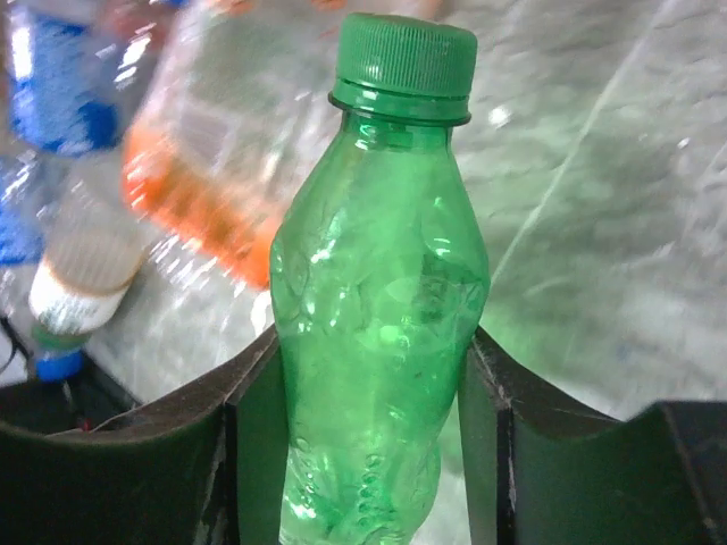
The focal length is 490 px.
Operator: Is pixel x=302, y=84 farther from the camera than pixel x=372, y=220, or is it the other way around?
Robot: pixel x=302, y=84
Operator: camera to pixel x=518, y=283 distance pls
Give it in millimetres. Leave out the unit.
Robot: 162
Operator: Can you tell if pixel x=83, y=38 is more than 110 millimetres away from the camera?
Robot: Yes
